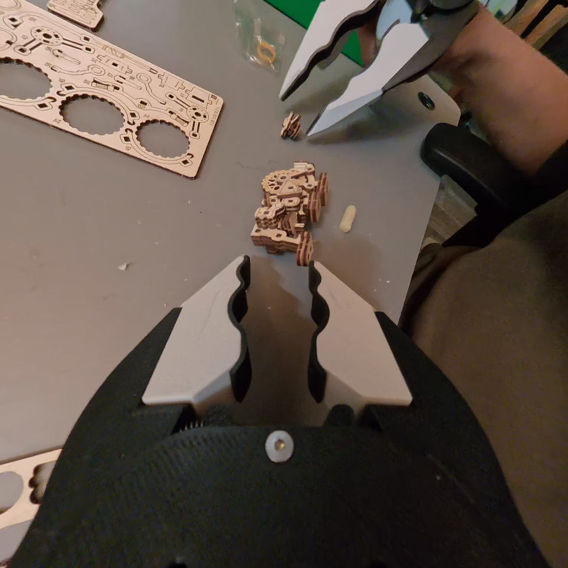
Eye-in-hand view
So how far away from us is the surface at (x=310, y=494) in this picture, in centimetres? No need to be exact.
Seen from the camera, the surface at (x=310, y=494) lies at a depth of 4 cm.

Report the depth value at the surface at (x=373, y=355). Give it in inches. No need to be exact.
Measured from the camera, the surface at (x=373, y=355) is 3 in away.

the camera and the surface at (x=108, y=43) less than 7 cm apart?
No.

